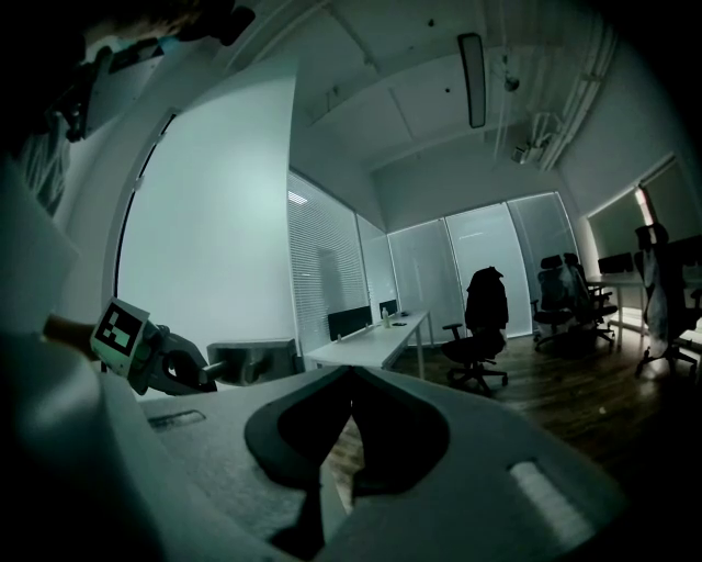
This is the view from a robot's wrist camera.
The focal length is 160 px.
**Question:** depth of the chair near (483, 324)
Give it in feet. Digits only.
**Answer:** 4.3

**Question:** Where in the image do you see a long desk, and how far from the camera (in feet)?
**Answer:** (373, 338), 4.2 ft

